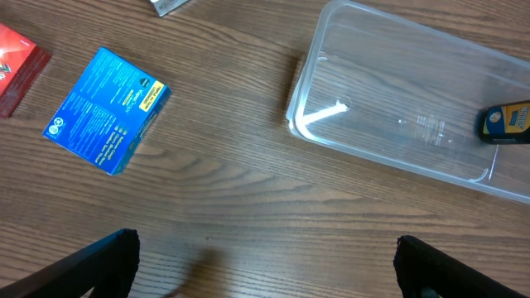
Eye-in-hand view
When the blue box seen at (114, 102) and the container seen at (398, 83) are compared, the object farther from the robot's fingertips is the container.
Relative to the gripper's fingertips, the more distant of the bottle seen at (503, 120) and the red box seen at (25, 58) is the bottle.
